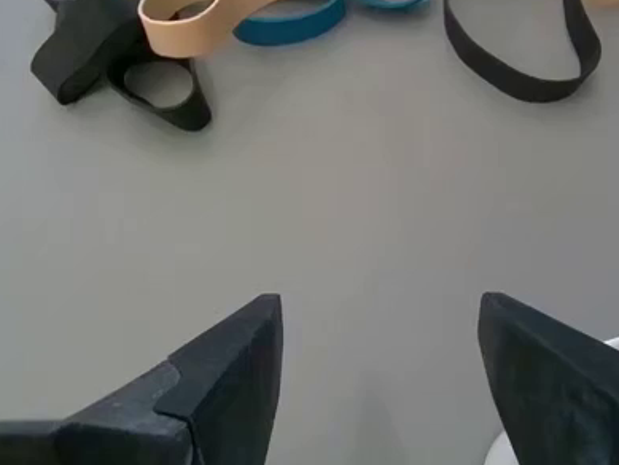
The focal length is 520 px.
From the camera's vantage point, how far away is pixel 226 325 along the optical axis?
9.0 cm

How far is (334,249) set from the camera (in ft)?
0.649

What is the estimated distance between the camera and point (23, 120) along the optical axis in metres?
0.233

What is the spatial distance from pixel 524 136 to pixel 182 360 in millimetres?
185

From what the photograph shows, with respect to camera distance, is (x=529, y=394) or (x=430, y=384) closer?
(x=529, y=394)

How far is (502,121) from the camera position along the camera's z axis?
0.216m

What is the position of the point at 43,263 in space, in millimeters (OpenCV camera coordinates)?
(-103, 12, 203)

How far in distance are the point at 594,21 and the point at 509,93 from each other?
0.063 meters

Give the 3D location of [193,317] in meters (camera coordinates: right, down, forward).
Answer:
(-0.042, 0.031, 0.191)

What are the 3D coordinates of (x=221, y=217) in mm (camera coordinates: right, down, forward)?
(-34, -6, 207)

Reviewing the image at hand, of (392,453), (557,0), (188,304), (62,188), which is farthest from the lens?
(557,0)

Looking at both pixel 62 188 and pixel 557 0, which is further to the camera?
pixel 557 0

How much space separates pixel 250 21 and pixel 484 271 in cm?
15.1

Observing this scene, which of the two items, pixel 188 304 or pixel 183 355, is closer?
pixel 183 355

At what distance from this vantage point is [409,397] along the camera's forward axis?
174mm

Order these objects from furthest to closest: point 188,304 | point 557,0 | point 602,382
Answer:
point 557,0, point 188,304, point 602,382

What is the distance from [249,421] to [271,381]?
0.013 meters

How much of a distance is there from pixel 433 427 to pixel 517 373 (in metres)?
0.093

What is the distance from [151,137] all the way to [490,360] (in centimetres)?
17.6

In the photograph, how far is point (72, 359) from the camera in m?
0.187

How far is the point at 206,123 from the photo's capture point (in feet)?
0.738

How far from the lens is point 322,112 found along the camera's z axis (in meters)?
0.224

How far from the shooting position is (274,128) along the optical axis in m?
0.222
